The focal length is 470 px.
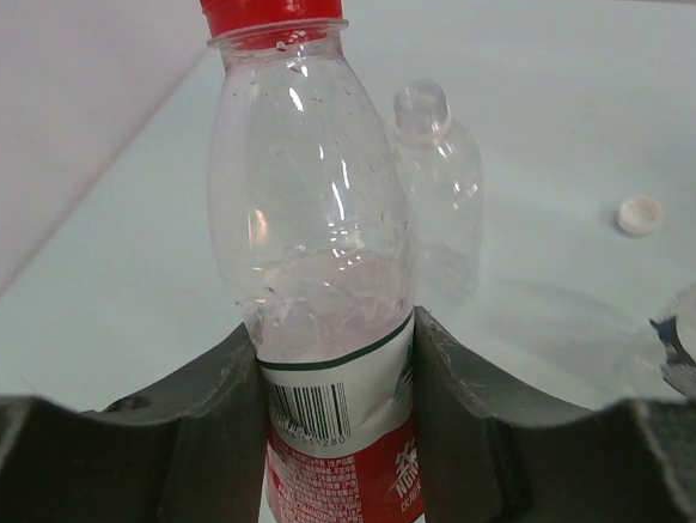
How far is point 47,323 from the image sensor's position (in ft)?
1.696

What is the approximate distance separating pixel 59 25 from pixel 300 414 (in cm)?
60.1

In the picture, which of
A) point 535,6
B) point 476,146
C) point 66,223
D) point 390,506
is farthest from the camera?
point 66,223

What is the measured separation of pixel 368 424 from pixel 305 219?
0.166ft

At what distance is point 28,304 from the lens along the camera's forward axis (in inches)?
21.24

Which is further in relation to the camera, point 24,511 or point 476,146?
point 476,146

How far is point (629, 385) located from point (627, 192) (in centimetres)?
17.3

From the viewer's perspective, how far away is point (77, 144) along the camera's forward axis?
58.2 centimetres

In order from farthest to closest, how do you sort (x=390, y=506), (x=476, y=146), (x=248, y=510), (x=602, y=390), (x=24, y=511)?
(x=476, y=146), (x=602, y=390), (x=390, y=506), (x=248, y=510), (x=24, y=511)

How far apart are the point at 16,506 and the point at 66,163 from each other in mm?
647

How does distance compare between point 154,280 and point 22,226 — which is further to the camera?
point 22,226

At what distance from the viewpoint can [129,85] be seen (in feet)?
2.017

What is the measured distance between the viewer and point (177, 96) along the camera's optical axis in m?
0.657

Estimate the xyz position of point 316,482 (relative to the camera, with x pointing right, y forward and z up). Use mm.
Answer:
(-8, 116, -55)

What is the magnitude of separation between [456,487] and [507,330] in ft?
1.042

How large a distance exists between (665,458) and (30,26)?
0.650 m

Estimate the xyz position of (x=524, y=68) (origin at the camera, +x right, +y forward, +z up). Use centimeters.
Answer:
(19.4, 50.9, 21.1)

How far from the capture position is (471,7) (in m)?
0.582

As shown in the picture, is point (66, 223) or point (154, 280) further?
point (66, 223)

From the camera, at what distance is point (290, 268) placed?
103 millimetres

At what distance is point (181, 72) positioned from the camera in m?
0.675

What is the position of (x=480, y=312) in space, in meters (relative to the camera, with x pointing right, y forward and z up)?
(0.111, 0.392, -0.043)

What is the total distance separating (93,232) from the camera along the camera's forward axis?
0.567 metres
